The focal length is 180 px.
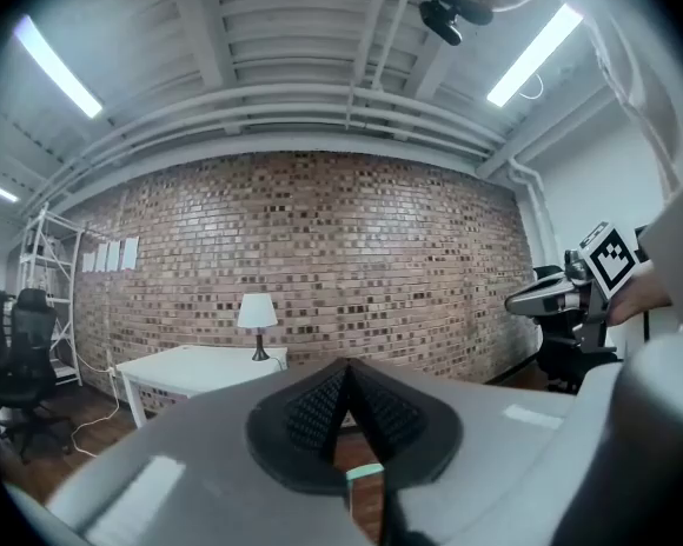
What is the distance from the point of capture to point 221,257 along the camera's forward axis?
116.2cm

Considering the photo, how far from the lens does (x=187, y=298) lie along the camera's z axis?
3.527 ft

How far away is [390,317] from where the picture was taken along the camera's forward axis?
4.195ft

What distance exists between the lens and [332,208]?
1.341 meters

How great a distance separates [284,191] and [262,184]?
208 millimetres

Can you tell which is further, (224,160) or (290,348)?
(224,160)

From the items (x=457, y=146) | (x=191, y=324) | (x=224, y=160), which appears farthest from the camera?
(x=457, y=146)

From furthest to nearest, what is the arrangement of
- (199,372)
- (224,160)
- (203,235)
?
(224,160), (203,235), (199,372)

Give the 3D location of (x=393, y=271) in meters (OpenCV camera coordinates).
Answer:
(0.405, -0.013, 1.337)

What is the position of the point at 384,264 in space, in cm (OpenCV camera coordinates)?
(32.9, -6.7, 133.3)

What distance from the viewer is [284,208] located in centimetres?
128.6

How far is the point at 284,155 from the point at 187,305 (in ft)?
4.777

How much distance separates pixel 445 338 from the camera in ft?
4.329

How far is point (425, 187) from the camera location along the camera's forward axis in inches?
59.96

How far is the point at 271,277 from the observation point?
3.931 ft

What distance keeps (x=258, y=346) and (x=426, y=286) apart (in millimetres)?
1280

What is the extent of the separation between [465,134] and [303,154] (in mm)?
1645

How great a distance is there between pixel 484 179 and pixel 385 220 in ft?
5.457

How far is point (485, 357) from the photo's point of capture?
1.354m

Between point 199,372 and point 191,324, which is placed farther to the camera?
point 191,324

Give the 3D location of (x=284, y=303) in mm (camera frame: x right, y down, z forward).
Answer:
(-394, 208, 1186)

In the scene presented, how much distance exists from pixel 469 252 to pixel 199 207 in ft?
8.030

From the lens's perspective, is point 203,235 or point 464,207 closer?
point 203,235
